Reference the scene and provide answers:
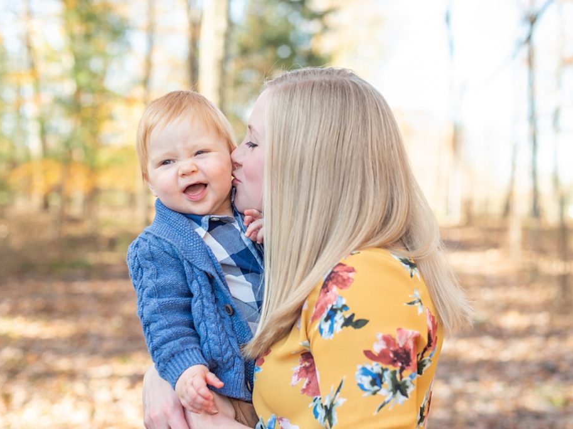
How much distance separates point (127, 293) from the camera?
10556 mm

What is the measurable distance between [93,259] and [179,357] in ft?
41.4

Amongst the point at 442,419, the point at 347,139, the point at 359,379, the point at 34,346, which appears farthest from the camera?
the point at 34,346

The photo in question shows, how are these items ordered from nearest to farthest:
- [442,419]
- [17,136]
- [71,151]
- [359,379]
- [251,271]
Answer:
[359,379] < [251,271] < [442,419] < [71,151] < [17,136]

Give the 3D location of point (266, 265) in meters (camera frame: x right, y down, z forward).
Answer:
(-0.06, 0.15, 1.69)

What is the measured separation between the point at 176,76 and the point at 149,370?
2078cm

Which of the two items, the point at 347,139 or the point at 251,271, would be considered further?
the point at 251,271

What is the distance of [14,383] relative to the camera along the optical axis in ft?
19.1

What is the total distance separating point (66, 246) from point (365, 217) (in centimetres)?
1390

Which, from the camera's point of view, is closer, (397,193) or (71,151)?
(397,193)

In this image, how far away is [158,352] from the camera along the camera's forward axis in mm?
1753

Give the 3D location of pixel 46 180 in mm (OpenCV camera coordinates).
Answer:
(-5691, -797, 13948)

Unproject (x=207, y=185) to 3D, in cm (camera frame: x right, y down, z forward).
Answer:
(-27, -10, 200)

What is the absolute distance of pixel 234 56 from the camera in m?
15.2

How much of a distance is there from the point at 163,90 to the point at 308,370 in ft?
60.9

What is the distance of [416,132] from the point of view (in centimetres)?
3982

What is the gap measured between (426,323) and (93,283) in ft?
35.0

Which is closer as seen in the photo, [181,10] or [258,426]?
[258,426]

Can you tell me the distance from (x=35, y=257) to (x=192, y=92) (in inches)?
460

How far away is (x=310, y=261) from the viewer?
155cm

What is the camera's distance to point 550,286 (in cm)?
1083

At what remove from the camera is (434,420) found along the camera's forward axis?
5.29m

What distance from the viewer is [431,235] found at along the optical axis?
5.33 feet
